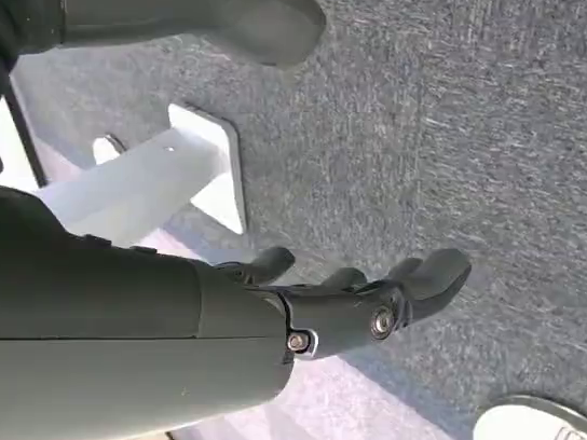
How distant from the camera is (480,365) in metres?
0.832

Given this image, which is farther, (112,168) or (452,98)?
(112,168)

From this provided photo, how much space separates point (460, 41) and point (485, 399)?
65.4 cm

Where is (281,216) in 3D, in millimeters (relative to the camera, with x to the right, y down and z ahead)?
(-26, -9, 1114)

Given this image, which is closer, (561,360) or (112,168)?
(561,360)

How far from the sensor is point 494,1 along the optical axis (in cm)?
55.2

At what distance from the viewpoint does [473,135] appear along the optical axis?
650 millimetres

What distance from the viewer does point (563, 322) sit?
0.669 m

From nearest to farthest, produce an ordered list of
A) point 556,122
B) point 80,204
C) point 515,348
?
point 556,122 < point 515,348 < point 80,204

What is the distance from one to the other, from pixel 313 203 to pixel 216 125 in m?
0.309

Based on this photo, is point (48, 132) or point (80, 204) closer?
point (80, 204)

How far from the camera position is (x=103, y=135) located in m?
1.758

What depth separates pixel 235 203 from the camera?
1.201 meters

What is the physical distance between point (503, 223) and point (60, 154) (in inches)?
84.23

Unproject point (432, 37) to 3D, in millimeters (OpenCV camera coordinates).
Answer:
(194, -256, 634)

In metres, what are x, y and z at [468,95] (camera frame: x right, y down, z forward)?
(0.246, -0.174, 0.631)

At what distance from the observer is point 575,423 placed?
2.295 feet

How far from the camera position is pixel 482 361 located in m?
0.825

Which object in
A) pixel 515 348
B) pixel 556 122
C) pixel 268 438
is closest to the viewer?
pixel 556 122

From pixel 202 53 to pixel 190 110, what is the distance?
0.509ft

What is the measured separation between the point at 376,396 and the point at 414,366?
211mm

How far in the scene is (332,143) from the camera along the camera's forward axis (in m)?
0.877

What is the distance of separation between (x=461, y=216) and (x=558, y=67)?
27.1 centimetres
